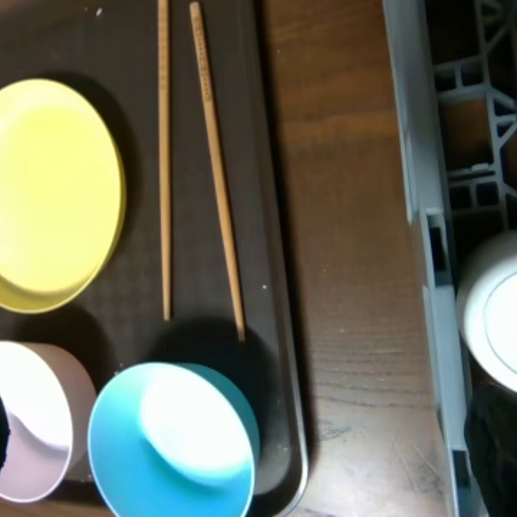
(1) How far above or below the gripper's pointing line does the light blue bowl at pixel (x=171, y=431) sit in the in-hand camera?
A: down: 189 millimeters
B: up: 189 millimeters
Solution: A
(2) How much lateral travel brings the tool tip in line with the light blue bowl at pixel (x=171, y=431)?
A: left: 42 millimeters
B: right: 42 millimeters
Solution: A
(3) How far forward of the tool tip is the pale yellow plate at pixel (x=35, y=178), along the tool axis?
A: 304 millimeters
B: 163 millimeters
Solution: A
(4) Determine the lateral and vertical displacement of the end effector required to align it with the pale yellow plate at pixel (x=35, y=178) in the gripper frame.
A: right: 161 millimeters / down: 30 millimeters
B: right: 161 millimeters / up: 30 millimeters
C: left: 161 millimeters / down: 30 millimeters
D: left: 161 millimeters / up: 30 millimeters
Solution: C
